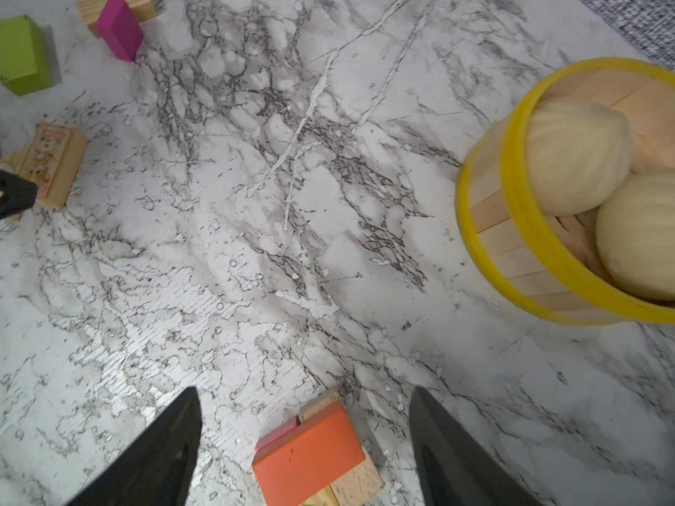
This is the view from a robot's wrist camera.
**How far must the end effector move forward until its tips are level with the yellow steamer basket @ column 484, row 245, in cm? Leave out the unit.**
12.1

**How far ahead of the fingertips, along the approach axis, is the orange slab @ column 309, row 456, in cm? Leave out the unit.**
3.3

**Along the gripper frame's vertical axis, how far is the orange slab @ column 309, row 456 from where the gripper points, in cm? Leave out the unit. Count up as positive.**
-8.9

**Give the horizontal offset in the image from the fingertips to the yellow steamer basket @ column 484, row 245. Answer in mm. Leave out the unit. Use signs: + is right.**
132

